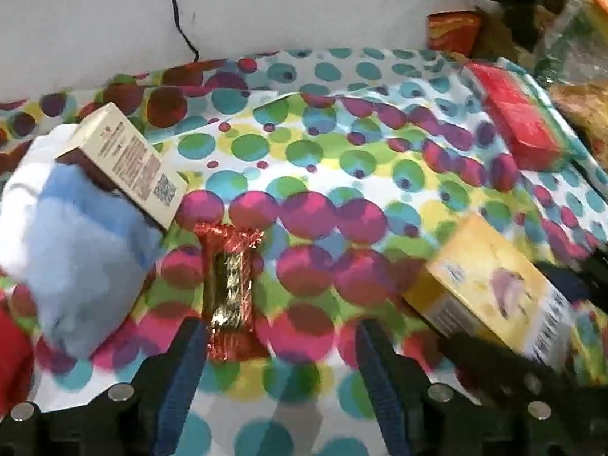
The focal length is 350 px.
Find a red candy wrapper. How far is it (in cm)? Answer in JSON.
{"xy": [230, 246], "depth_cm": 15.5}
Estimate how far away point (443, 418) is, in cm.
6.5
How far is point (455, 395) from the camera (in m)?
0.072
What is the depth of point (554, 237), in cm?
19.3
